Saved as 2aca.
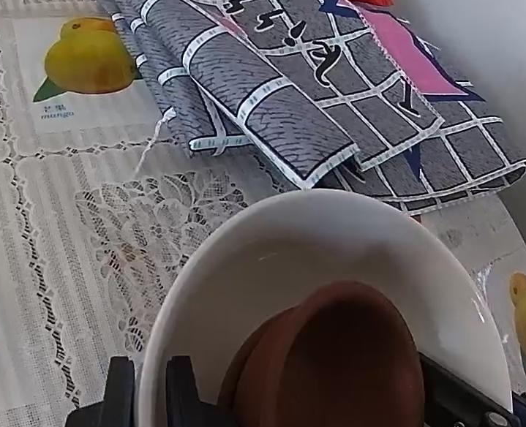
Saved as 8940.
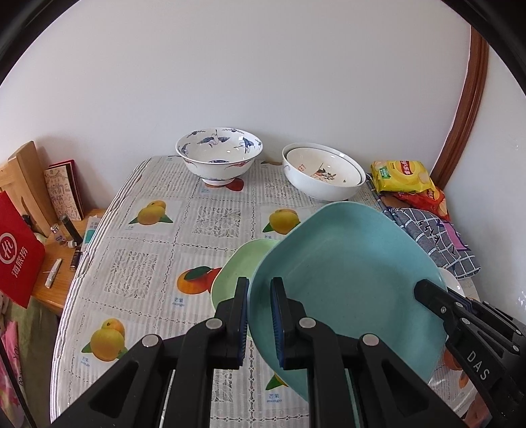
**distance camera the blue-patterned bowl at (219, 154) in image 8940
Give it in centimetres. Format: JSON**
{"estimate_cm": 48.2}

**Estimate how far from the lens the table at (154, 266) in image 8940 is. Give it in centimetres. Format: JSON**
{"estimate_cm": 27.3}

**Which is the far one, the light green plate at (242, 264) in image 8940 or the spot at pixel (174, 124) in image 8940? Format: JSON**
{"estimate": "spot at pixel (174, 124) in image 8940"}

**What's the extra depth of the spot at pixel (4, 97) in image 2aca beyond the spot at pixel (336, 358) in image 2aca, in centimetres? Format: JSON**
{"estimate_cm": 7.0}

